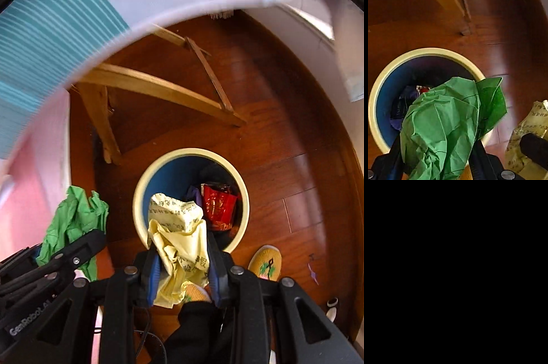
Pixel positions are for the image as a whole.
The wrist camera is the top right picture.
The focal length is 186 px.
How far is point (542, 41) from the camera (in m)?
0.669
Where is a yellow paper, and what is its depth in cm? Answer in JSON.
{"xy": [529, 127], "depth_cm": 13.8}
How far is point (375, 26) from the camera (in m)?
0.568
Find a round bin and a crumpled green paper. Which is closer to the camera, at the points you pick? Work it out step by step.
Round bin: pixel (378, 97), depth ≈ 33.3 cm
Crumpled green paper: pixel (444, 139), depth ≈ 8.6 cm
Comparison: 8.6 < 33.3
Answer: crumpled green paper
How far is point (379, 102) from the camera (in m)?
0.353
